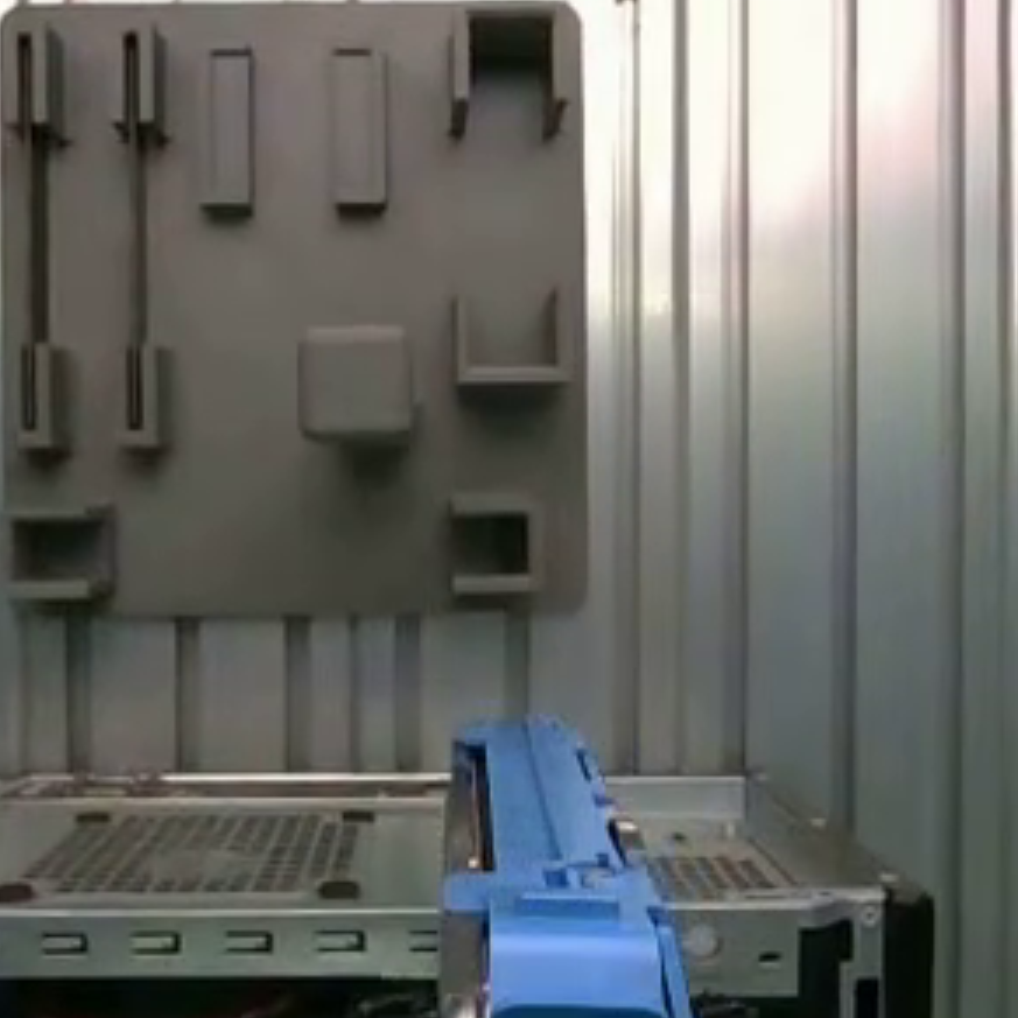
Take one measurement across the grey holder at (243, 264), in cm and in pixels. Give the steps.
True size ≈ 21.5 cm
Opposite edges: (291, 4), (297, 613)
Size in the image = √((297 - 291)² + (613 - 4)²) = 609 px
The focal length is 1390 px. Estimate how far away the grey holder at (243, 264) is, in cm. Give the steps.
Distance = focal length × true size / size in the image = 1390 × 21.5 / 609 = 49.1 cm
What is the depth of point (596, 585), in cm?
50.1
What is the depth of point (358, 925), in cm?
32.8
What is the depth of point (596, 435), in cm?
50.1
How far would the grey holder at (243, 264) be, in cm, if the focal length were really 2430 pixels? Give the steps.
Distance = focal length × true size / size in the image = 2430 × 21.5 / 609 = 85.8 cm
